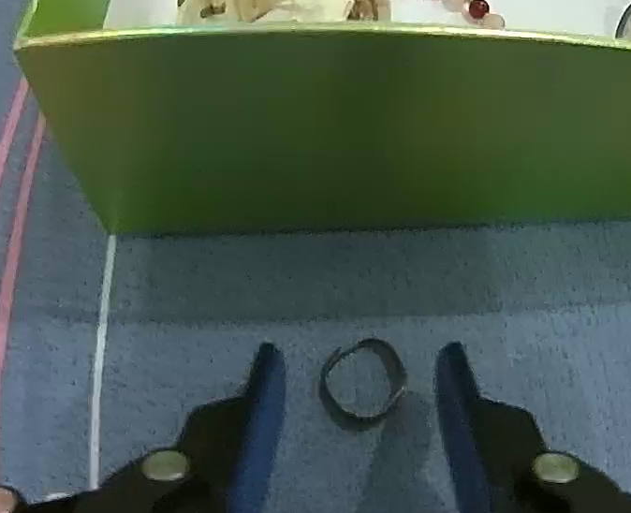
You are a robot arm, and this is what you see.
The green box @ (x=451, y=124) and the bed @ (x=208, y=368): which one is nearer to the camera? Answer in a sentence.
That would be the green box.
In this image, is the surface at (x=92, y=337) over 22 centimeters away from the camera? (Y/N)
N
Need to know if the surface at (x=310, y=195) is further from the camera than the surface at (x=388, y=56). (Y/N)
Y
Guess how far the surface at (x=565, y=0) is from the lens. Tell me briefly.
20.6 centimeters or so.
